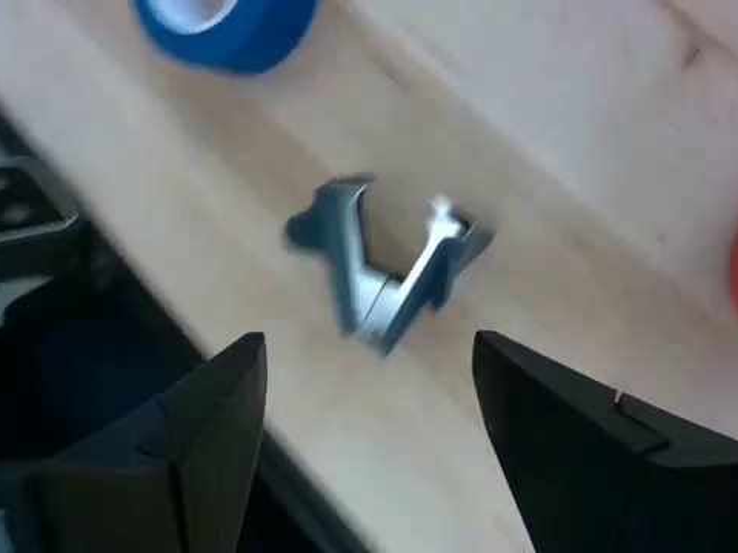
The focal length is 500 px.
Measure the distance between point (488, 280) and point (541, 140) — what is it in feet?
0.14

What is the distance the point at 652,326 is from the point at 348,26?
121 mm

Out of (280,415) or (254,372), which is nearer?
(254,372)

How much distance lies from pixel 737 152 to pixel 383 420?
0.411 feet

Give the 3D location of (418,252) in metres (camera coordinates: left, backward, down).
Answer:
(-0.015, -0.157, -0.007)

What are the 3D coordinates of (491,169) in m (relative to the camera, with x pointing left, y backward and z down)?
(-0.034, -0.143, -0.030)

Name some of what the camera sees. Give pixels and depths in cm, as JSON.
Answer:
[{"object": "staple remover", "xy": [386, 277], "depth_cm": 14.7}, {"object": "bench", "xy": [583, 154], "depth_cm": 13.3}]

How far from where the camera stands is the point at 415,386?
16.8 centimetres

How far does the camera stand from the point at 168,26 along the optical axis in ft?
0.49

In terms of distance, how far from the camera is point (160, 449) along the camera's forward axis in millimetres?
59

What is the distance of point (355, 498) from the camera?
7.43 inches

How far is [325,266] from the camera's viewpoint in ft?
0.57

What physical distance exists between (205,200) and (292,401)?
8.5 cm

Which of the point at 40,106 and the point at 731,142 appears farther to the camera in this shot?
the point at 40,106

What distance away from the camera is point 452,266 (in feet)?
0.46

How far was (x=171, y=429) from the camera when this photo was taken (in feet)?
0.21

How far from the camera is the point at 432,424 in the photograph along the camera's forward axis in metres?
0.17
